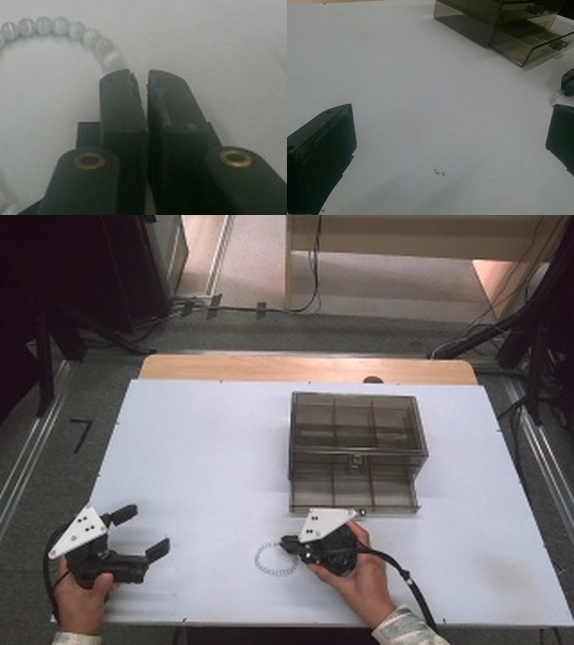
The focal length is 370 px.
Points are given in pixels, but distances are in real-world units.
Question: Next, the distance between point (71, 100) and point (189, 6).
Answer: About 56 mm, straight-line.

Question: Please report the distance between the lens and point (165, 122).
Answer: The depth is 80 mm.

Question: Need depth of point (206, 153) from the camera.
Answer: It's 75 mm away.

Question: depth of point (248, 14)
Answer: 135 mm, roughly.

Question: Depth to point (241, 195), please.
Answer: Somewhere near 63 mm.

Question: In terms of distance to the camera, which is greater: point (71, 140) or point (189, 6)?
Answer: Point (189, 6) is further.

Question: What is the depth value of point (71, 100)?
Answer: I'd say 112 mm.

